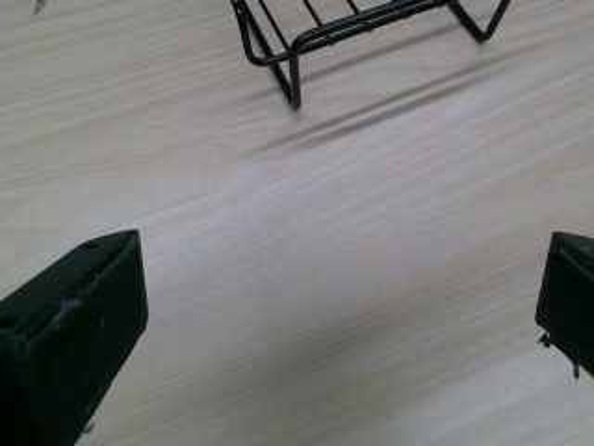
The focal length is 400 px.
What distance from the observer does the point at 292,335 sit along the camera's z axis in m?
0.159

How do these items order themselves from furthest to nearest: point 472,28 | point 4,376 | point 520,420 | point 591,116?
point 472,28, point 591,116, point 520,420, point 4,376

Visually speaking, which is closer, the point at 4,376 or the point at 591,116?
the point at 4,376

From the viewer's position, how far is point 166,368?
156mm

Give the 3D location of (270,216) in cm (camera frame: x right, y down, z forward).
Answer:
(-1.2, -0.3, 17.8)

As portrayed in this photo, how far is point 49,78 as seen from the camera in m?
0.211

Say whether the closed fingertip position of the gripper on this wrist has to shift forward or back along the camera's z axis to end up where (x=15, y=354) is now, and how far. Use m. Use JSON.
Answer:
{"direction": "back", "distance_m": 0.059}

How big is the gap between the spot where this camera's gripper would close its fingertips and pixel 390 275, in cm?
6.1

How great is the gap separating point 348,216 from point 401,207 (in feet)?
0.080

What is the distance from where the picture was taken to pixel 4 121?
20.2 cm

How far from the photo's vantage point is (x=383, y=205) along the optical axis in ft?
0.584

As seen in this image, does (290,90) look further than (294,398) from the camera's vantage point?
Yes

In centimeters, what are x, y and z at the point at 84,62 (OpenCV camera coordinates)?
(-11.2, -8.5, 21.4)

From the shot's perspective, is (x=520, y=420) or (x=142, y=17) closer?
(x=520, y=420)

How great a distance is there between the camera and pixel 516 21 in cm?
21.5

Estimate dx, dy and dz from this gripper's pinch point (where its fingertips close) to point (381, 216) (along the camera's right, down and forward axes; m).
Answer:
(0.025, -0.010, 0.063)

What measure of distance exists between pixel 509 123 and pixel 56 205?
215 mm

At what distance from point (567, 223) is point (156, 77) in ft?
0.681

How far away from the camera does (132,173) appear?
18.8 cm

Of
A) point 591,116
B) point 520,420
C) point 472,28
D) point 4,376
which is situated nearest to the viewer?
point 4,376

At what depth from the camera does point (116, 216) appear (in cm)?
18.0

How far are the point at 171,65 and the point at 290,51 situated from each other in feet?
0.266

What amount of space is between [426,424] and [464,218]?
85mm

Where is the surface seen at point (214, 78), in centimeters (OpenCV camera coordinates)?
(-4.2, -7.4, 20.7)

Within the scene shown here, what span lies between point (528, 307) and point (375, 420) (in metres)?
0.076

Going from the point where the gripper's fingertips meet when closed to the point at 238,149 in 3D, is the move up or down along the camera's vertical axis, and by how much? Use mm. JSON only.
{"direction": "up", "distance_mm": 42}

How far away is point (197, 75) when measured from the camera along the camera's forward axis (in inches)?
8.21
